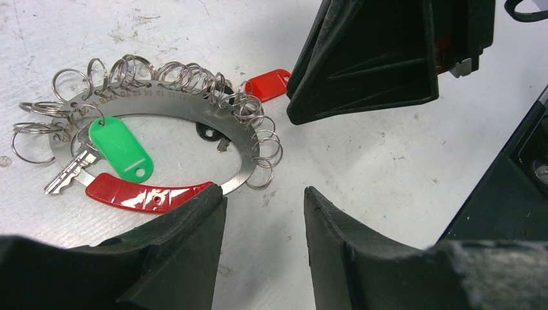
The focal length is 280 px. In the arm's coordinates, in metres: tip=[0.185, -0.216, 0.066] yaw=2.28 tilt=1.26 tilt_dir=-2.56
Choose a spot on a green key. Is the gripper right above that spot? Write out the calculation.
Green key: at (115, 141)
Where the gripper would land: (236, 207)
Gap right in the picture: about -0.083 m
Gap up in the picture: about 0.035 m
Picture right, in the arm's axes = (cos(yaw), sin(yaw)) = (cos(2.28), sin(2.28)) = (-0.651, 0.759)
Picture up, in the arm's axes = (-sin(yaw), cos(yaw)) = (-0.759, -0.651)
Move = gap right * picture right + gap up * picture up = -0.083 * (-0.651, 0.759) + 0.035 * (-0.759, -0.651) = (0.027, -0.086) m
Target = tip + move = (0.185, -0.216) + (0.027, -0.086) = (0.212, -0.302) m
Length of the move = sqrt(0.027^2 + (-0.086)^2) = 0.090 m
Lined up (within 0.02 m)? 0.090 >= 0.02, so no
